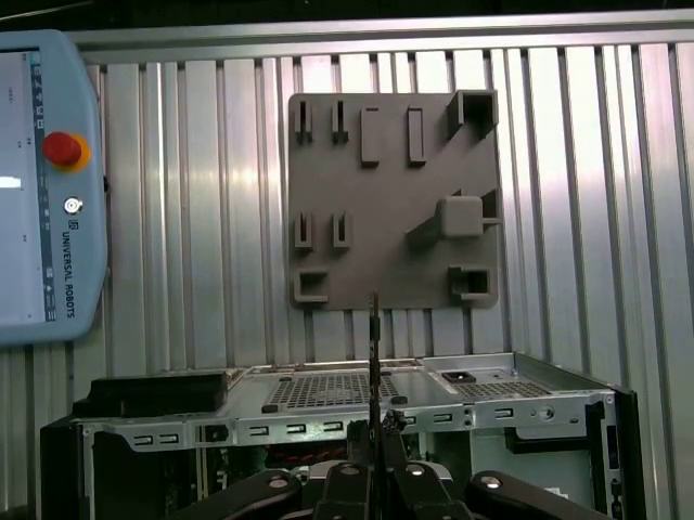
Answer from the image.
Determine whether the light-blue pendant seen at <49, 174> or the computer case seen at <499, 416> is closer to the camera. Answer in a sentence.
The computer case is closer.
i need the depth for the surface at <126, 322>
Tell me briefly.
42.3 centimeters.
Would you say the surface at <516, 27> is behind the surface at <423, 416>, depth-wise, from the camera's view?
yes
